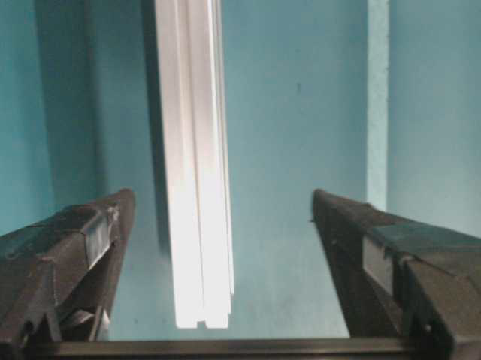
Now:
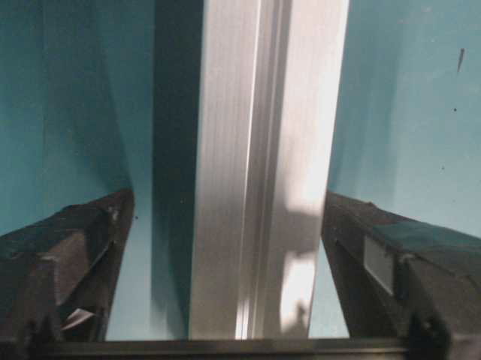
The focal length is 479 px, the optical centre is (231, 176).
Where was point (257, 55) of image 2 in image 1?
[190, 98]
